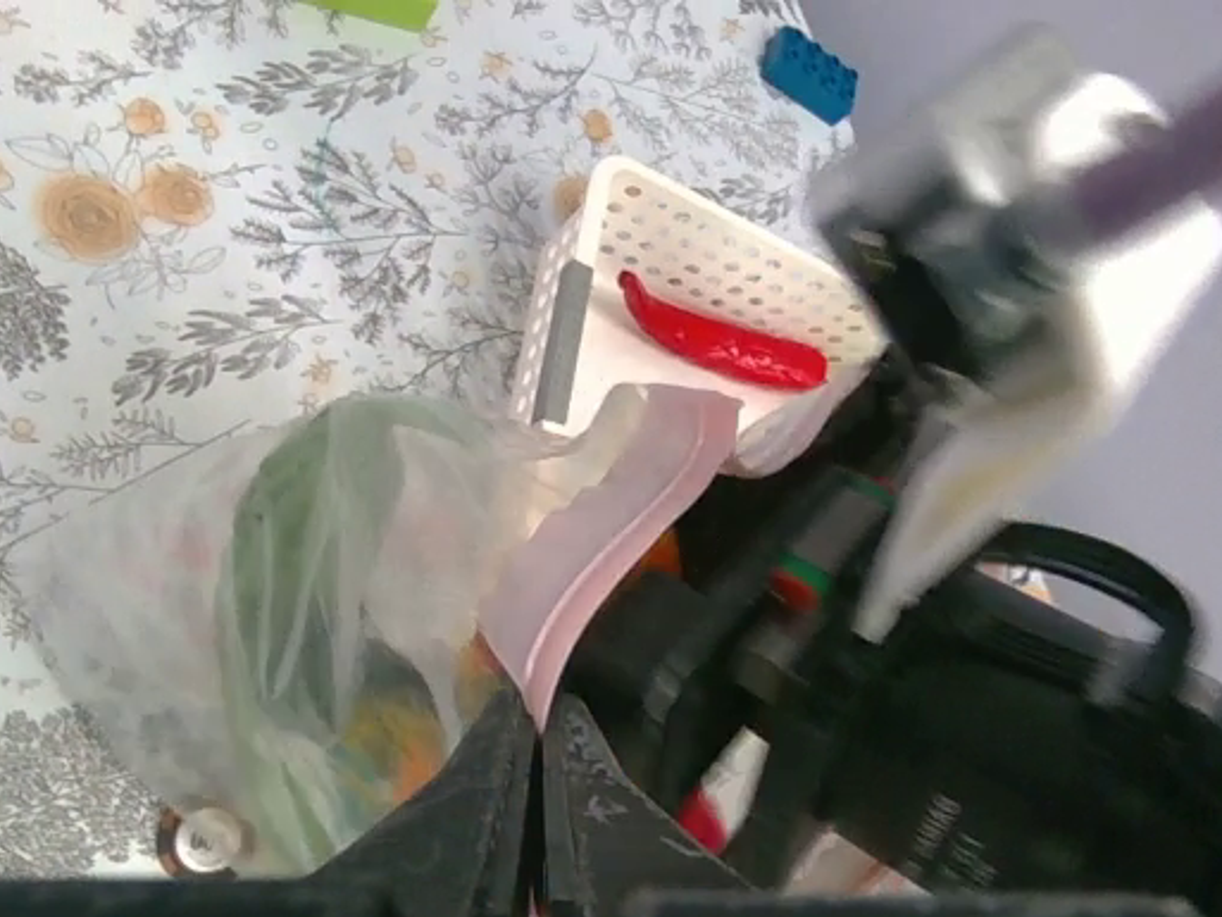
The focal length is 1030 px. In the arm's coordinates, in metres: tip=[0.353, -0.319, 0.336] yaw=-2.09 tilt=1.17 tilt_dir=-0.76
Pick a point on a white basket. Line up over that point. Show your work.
White basket: at (646, 227)
Going straight down, the gripper lands at: (163, 781)
Offset right in the picture ≈ 0.200 m
Offset up in the picture ≈ 0.280 m
Picture right, in the arm's axes = (cos(yaw), sin(yaw)) = (cos(-2.09), sin(-2.09)) = (-0.496, -0.868)
Picture up, in the arm's axes = (-sin(yaw), cos(yaw)) = (0.868, -0.496)
Move = offset right · picture right + offset up · picture up = 0.200 · (-0.496, -0.868) + 0.280 · (0.868, -0.496) = (0.144, -0.312) m
Goal = tip + move = (0.353, -0.319) + (0.144, -0.312) = (0.497, -0.631) m
Distance to move = √(0.144² + (-0.312)²) = 0.344 m
Lined up before moving (within 0.02 m)? 0.344 ≥ 0.02, so no
